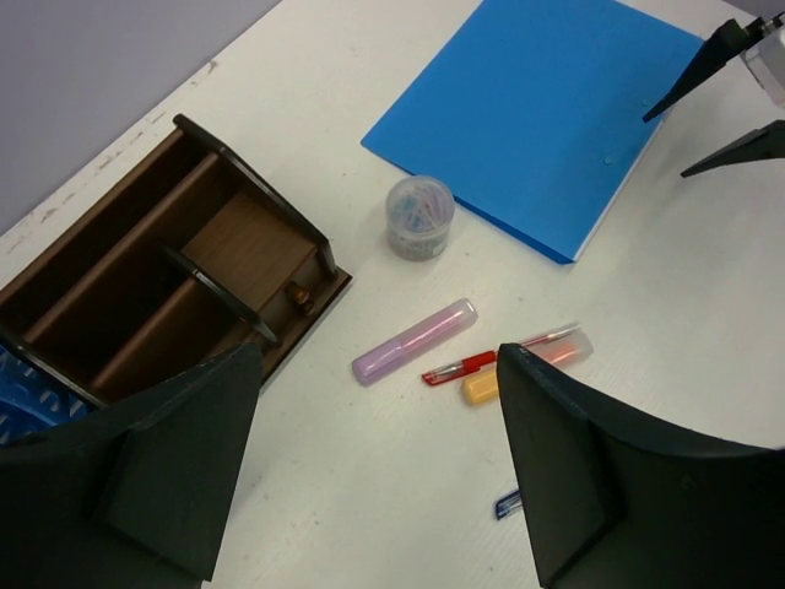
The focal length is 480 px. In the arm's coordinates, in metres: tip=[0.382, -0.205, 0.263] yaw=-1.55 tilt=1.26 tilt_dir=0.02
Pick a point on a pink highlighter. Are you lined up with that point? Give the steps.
Pink highlighter: at (456, 318)
Going straight down, the gripper lands at: (393, 439)
Gap right in the picture ~ 0.055 m
Gap up in the picture ~ 0.100 m
Picture right, in the arm's axes = (cos(yaw), sin(yaw)) = (cos(-1.55), sin(-1.55)) = (0.021, -1.000)
Picture up, in the arm's axes = (-sin(yaw), cos(yaw)) = (1.000, 0.021)
Move = gap right * picture right + gap up * picture up = 0.055 * (0.021, -1.000) + 0.100 * (1.000, 0.021) = (0.101, -0.053) m
Target = tip + move = (0.382, -0.205) + (0.101, -0.053) = (0.483, -0.258) m
Distance to move = sqrt(0.101**2 + (-0.053)**2) = 0.114 m
Lined up (within 0.02 m)? 0.114 >= 0.02, so no
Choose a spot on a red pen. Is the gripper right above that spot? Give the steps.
Red pen: at (464, 367)
Going straight down, the gripper lands at: (393, 439)
Gap right in the picture ~ 0.060 m
Gap up in the picture ~ 0.057 m
Picture right, in the arm's axes = (cos(yaw), sin(yaw)) = (cos(-1.55), sin(-1.55)) = (0.021, -1.000)
Picture up, in the arm's axes = (-sin(yaw), cos(yaw)) = (1.000, 0.021)
Move = gap right * picture right + gap up * picture up = 0.060 * (0.021, -1.000) + 0.057 * (1.000, 0.021) = (0.058, -0.059) m
Target = tip + move = (0.382, -0.205) + (0.058, -0.059) = (0.440, -0.264) m
Distance to move = sqrt(0.058**2 + (-0.059)**2) = 0.083 m
Lined up (within 0.02 m)? 0.083 >= 0.02, so no
